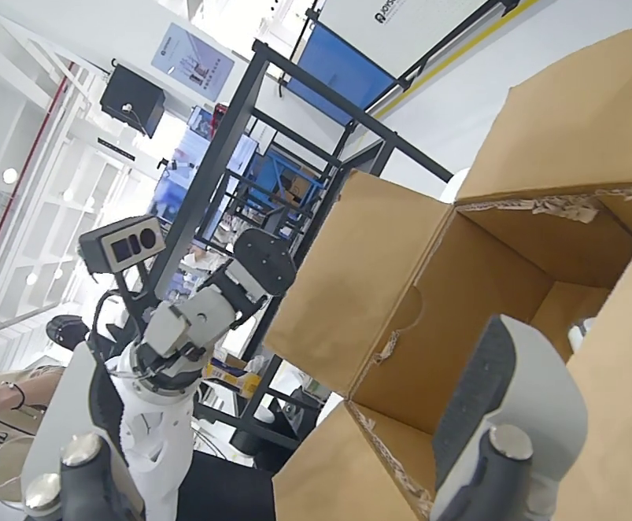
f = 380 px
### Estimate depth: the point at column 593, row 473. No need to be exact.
164 mm

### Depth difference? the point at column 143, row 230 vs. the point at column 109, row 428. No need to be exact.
242 mm

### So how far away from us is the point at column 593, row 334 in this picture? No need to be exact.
209 mm

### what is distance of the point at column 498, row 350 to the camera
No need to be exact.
86 mm

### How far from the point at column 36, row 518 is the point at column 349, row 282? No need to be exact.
351 mm

